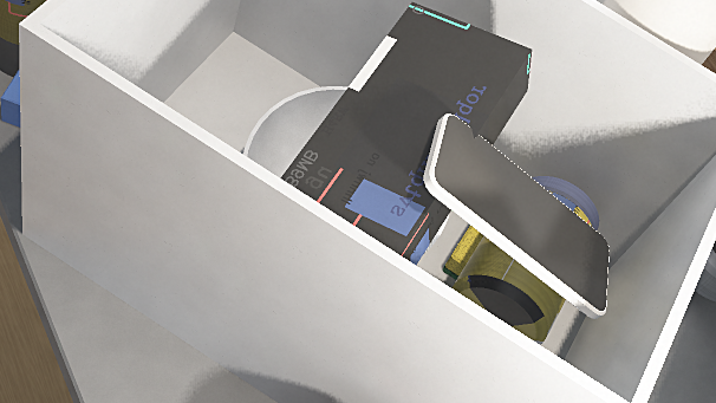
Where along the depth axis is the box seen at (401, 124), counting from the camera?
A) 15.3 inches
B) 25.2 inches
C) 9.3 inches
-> B)
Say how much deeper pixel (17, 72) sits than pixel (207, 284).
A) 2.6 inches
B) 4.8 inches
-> B)
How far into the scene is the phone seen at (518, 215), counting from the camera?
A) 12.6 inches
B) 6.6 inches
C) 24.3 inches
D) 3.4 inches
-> C)
